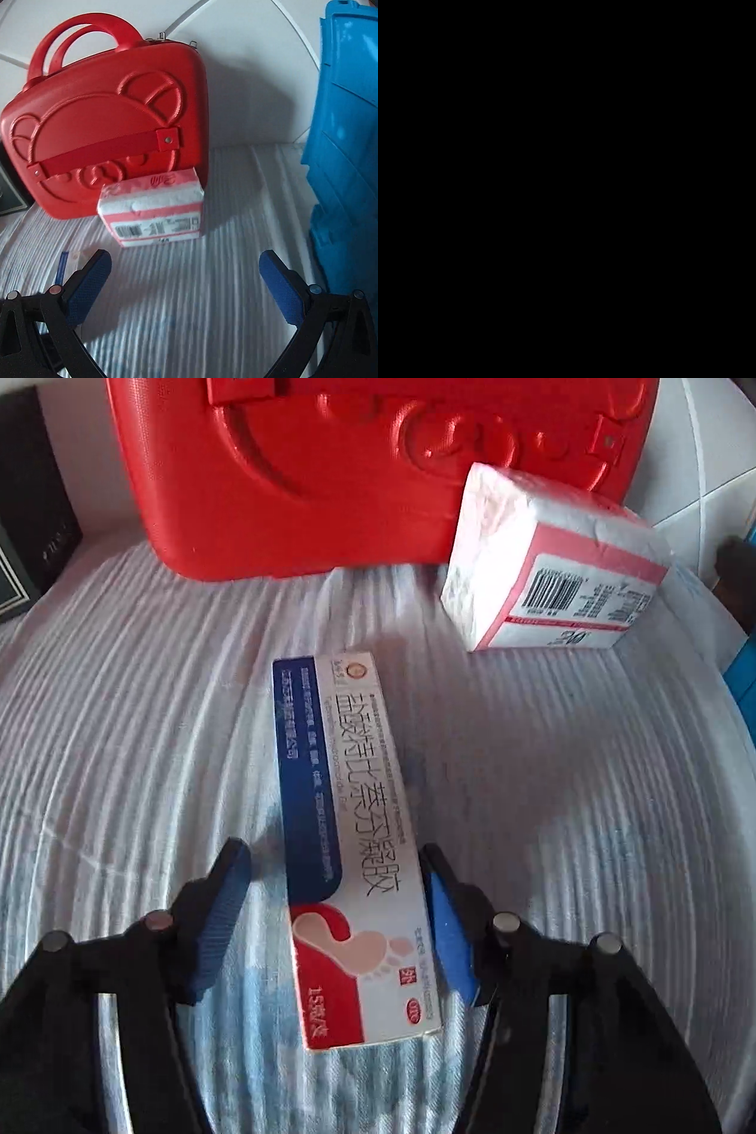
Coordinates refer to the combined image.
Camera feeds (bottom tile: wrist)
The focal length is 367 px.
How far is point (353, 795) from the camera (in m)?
0.118
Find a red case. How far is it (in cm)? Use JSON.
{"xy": [330, 463], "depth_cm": 11.1}
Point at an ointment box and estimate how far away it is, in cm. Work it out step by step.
Location: (350, 835)
Endpoints: (284, 857), (413, 842)
Size in pixels = √((413 − 284)² + (857 − 842)²) = 130 px
Physical size ≈ 4.1 cm
Distance from the camera = focal length × physical size ÷ size in pixels = 367 × 4.1 ÷ 130 = 11.6 cm
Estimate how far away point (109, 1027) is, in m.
0.092
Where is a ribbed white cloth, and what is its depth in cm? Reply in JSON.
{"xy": [91, 774], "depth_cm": 13.9}
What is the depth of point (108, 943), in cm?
6.5
